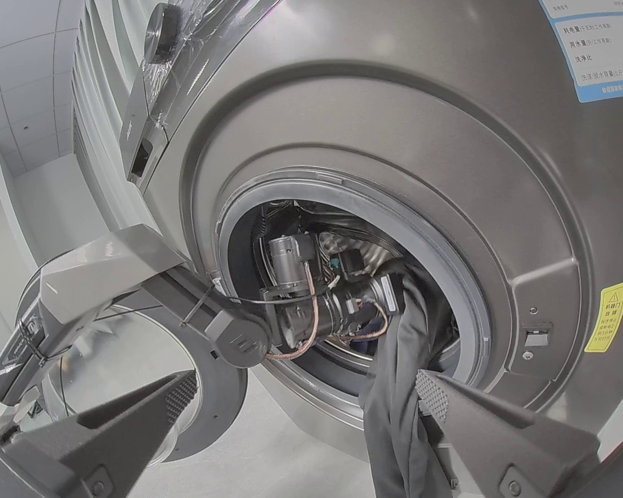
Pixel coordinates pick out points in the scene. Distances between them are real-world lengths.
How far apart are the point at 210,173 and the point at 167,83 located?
3.92 inches

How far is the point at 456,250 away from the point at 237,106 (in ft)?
0.606

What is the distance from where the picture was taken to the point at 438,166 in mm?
113

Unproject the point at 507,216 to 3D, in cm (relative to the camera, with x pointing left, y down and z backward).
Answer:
(-10.1, -1.7, -10.1)

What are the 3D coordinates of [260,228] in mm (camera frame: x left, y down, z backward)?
(67, -28, -305)

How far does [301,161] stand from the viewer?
164 mm

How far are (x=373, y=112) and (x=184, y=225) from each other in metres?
0.285

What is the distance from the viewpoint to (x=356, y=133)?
0.427 feet

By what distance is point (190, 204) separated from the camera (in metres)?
0.283

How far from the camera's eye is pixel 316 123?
14.1cm

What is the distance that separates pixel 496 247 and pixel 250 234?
0.267 metres

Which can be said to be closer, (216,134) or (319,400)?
(216,134)

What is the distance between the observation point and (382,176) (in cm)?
13.6

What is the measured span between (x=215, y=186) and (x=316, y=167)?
0.132 m

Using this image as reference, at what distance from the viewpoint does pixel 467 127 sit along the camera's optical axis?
0.092m

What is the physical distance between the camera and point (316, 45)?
0.344ft

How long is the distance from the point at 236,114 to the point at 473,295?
214mm

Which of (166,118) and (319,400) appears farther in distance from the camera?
(319,400)

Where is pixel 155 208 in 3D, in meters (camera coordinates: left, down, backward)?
(0.249, -0.067, -0.334)

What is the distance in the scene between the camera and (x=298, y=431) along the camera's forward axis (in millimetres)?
501

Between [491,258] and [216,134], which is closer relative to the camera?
[491,258]

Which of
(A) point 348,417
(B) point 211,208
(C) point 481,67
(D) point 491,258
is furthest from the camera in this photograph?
(A) point 348,417

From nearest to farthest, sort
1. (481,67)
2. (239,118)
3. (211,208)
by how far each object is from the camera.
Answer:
(481,67), (239,118), (211,208)
